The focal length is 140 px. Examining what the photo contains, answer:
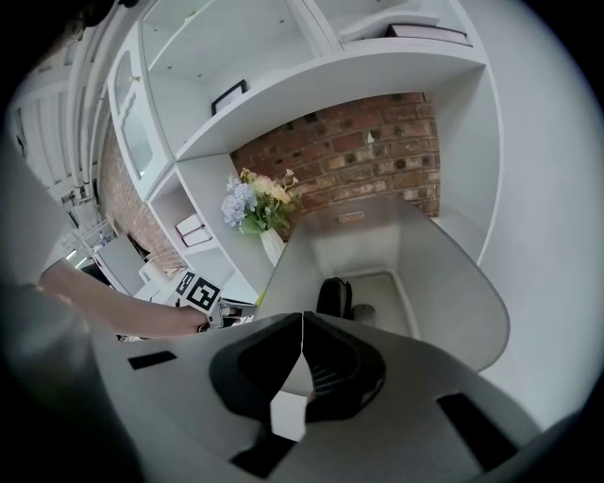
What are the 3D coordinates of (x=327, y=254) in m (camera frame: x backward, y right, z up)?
(-0.441, 0.078, -0.033)

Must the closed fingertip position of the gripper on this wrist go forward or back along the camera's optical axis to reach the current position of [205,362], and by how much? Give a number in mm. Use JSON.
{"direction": "back", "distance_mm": 64}

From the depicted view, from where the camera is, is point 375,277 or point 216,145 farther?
point 375,277

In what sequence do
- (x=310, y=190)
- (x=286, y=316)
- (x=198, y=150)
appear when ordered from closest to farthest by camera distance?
(x=286, y=316), (x=198, y=150), (x=310, y=190)

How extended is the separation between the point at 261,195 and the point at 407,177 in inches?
20.13

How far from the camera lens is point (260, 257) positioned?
0.542 metres

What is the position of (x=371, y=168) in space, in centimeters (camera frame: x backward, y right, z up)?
(-44.4, 24.3, 26.8)

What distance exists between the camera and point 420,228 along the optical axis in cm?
21.6

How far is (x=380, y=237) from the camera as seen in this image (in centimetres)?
37.5

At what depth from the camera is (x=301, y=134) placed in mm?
428

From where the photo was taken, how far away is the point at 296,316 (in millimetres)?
99

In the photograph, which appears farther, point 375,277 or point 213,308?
point 375,277

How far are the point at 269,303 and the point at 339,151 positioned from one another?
19.94 inches

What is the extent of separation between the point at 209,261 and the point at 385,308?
710 mm

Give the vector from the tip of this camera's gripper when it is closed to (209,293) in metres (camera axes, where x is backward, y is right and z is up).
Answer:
(-0.141, -0.179, -0.048)

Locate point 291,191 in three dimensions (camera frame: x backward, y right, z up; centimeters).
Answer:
(-42.8, -3.7, 16.4)

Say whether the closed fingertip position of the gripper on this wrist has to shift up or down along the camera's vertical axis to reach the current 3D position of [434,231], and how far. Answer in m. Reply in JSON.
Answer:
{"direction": "up", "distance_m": 0.071}

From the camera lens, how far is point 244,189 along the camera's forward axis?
0.312 meters

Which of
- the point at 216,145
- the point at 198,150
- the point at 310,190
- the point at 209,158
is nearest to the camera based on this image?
the point at 198,150

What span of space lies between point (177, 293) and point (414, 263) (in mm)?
498

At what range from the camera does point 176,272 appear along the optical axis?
111.4cm

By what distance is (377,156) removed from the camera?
0.415 metres

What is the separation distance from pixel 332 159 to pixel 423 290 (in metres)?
0.474

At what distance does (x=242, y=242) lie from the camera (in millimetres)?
462

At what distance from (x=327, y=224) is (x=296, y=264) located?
16.5cm

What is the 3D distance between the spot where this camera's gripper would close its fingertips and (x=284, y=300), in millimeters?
114

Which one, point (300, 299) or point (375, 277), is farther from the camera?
point (375, 277)
